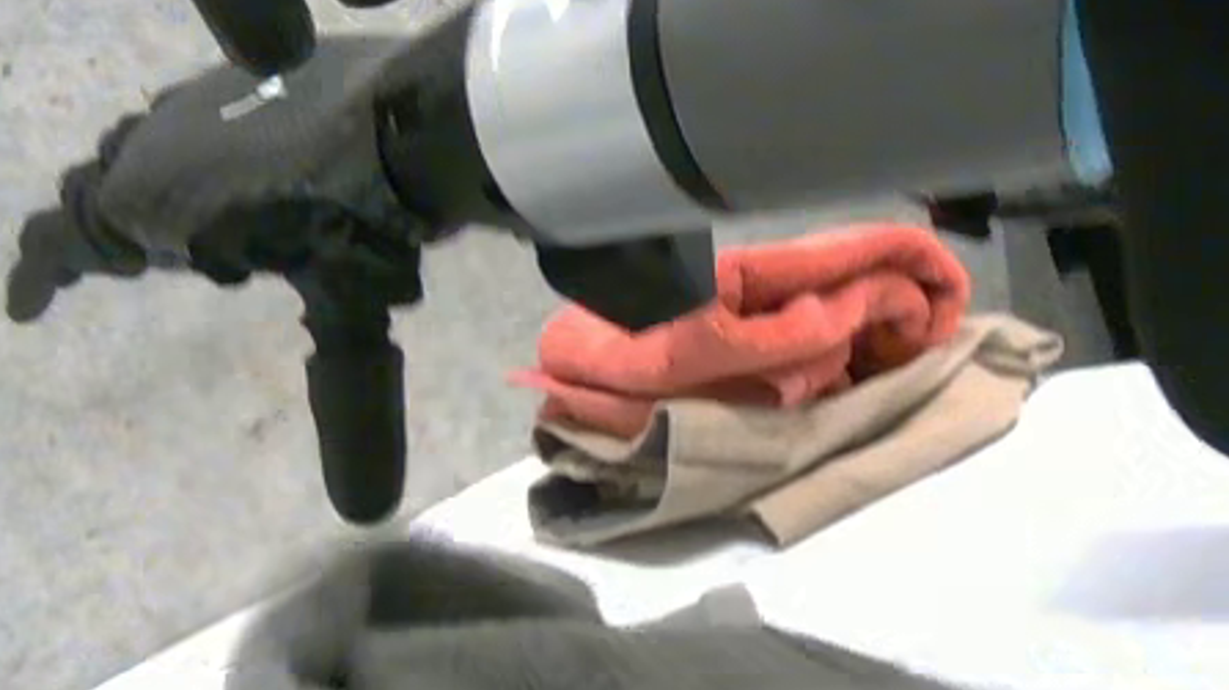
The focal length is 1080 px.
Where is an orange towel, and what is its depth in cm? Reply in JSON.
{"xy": [823, 312], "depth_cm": 50.3}
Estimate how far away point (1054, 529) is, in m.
0.411
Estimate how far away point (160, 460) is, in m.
0.682
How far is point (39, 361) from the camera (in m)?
0.642
